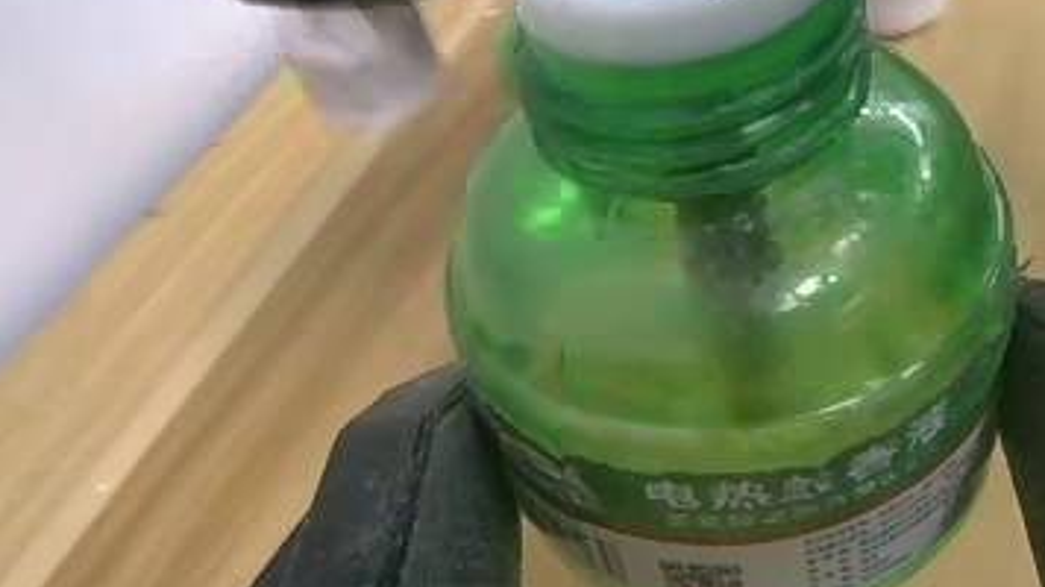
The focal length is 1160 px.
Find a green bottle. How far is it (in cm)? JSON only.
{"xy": [729, 280], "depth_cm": 7.7}
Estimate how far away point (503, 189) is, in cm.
8.4
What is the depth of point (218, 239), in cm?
27.7
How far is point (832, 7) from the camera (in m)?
0.07
